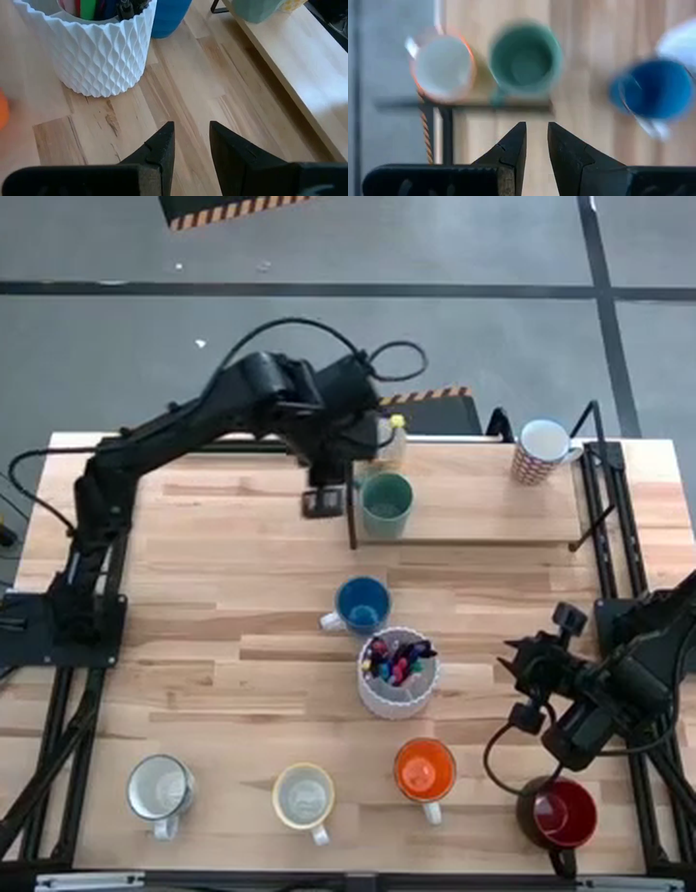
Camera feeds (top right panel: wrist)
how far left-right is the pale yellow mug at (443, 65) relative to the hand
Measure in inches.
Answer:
4.4 left
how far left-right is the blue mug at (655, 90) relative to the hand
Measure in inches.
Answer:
8.0 right
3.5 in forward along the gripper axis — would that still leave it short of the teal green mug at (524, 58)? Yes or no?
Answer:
Yes
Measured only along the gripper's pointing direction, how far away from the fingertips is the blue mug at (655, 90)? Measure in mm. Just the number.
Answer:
173
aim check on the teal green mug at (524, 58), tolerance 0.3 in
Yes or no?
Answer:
No
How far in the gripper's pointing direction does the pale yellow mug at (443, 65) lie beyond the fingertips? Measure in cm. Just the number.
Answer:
12.5
